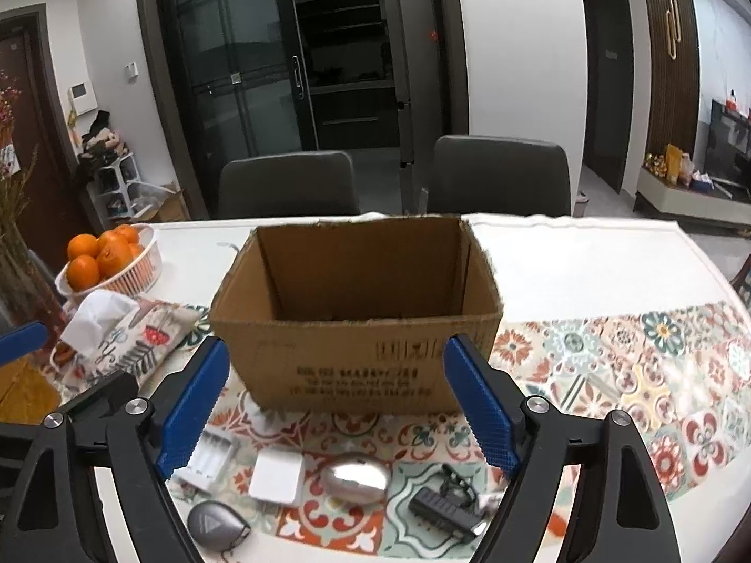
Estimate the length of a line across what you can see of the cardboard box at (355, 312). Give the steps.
Physical span ≈ 19.5 cm
Endpoints: (353, 222), (358, 412)
Apparent span = √((358 − 353)² + (412 − 222)²) = 190 px
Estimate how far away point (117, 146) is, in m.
1.559
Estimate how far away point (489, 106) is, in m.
1.162
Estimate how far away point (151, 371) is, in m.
0.358
